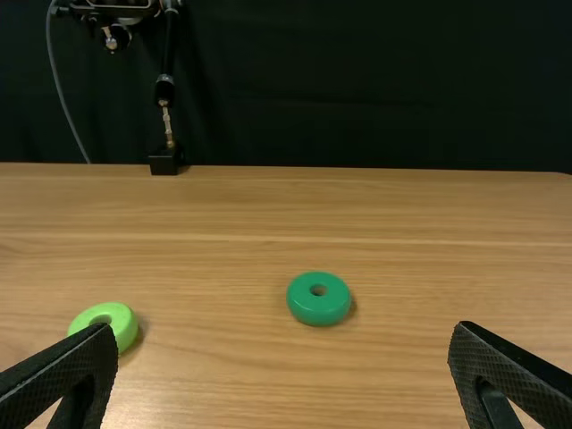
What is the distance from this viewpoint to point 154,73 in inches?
25.60

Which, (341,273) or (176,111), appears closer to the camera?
(341,273)

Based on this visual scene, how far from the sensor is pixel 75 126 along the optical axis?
2.348 feet

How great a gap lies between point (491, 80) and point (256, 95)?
0.434 meters

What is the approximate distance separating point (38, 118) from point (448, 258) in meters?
0.806

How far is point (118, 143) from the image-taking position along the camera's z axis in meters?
0.727

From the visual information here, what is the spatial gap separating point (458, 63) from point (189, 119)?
1.713 feet

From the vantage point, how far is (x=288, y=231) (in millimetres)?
438

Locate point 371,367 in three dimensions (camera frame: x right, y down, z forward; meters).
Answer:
(0.071, 0.119, 0.269)

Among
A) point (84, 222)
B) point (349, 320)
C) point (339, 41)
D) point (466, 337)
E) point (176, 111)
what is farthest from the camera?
point (176, 111)

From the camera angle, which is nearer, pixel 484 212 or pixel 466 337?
pixel 466 337

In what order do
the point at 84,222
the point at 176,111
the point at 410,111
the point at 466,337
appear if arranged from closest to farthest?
the point at 466,337 < the point at 84,222 < the point at 410,111 < the point at 176,111

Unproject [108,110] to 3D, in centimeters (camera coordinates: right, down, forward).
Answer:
(-34.6, -21.3, 69.4)

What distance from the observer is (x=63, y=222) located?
0.462 m

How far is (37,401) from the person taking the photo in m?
0.067

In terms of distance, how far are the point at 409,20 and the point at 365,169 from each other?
0.876 feet

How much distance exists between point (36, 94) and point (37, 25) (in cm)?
13.0

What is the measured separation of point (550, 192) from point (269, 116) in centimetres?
49.9

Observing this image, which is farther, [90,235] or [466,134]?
[466,134]

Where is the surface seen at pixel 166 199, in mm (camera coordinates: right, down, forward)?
(-169, -24, 515)

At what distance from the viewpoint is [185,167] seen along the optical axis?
0.622 meters

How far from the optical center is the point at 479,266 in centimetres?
37.7

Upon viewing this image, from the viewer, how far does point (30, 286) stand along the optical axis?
35.2cm
